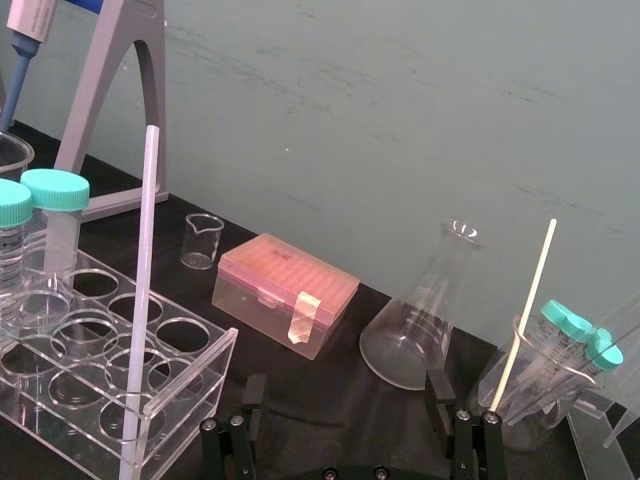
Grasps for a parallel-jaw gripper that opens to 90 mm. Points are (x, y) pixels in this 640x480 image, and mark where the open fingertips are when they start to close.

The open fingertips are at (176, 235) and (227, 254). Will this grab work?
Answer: Yes

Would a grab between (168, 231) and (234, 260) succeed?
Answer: Yes

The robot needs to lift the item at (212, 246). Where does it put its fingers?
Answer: [[171, 240], [228, 251]]

